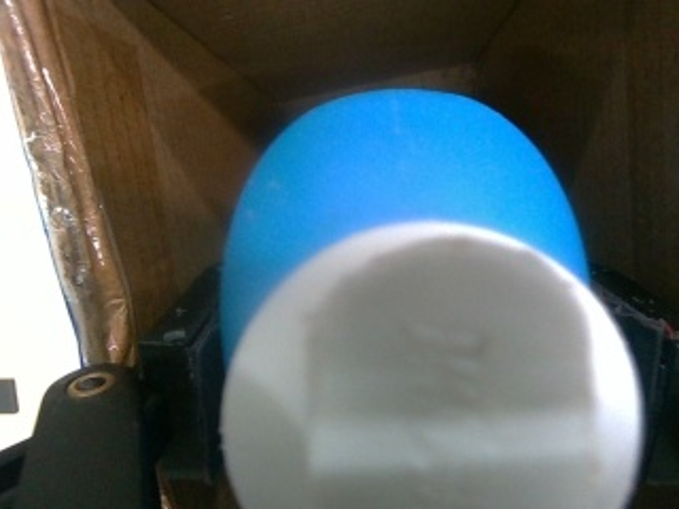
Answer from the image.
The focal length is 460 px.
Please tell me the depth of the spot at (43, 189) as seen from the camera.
6.5 cm.
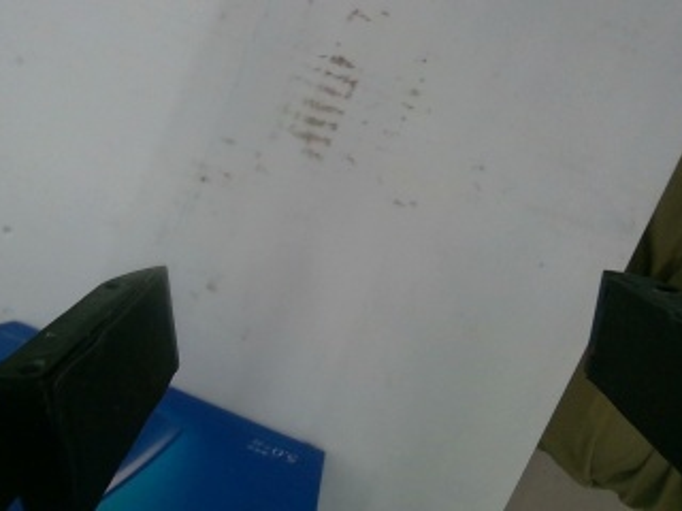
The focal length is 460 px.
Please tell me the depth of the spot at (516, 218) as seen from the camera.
32.3 cm.
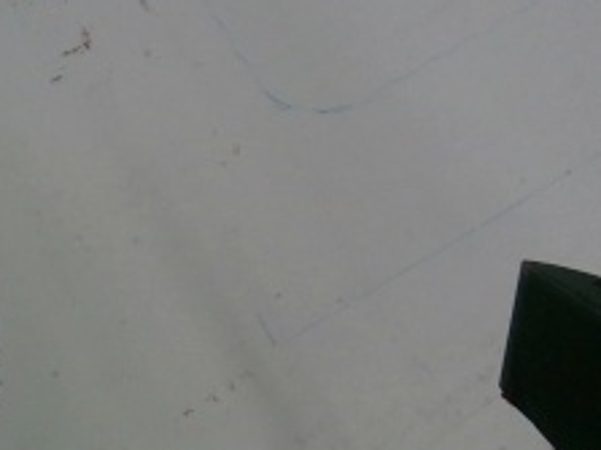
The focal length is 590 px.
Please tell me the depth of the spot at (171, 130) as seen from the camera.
25.0 cm.
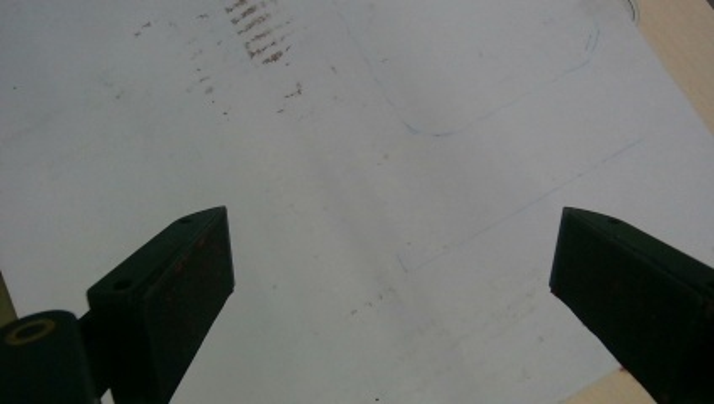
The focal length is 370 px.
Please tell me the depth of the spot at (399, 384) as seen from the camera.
24.1 cm.
